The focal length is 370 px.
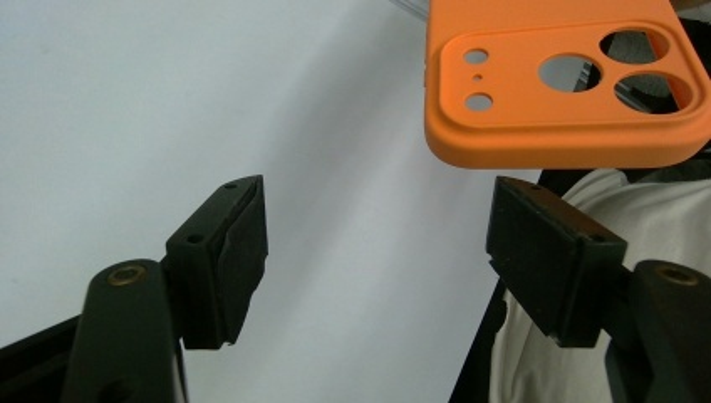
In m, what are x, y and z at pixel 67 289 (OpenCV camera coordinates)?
(-0.172, 0.052, 0.215)

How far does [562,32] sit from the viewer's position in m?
0.11

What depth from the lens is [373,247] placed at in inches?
10.13

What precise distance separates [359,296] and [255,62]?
187 millimetres

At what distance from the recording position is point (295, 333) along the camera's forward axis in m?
0.23

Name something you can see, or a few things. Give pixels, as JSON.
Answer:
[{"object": "case", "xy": [562, 84]}]

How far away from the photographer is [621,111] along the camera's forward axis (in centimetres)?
9.3

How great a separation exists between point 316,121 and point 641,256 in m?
0.26

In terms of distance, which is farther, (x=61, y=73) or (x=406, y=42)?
(x=406, y=42)

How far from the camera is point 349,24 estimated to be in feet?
0.97

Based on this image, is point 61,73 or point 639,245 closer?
point 61,73

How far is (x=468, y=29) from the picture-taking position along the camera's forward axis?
4.72 inches

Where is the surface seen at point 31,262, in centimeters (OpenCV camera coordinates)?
(-19.3, 3.6, 21.5)

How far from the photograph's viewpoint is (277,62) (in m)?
0.28

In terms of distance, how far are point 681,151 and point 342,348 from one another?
0.20 m

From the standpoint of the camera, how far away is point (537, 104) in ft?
0.33

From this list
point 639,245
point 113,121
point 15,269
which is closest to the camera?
point 15,269

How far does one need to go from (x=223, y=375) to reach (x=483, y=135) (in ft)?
0.68
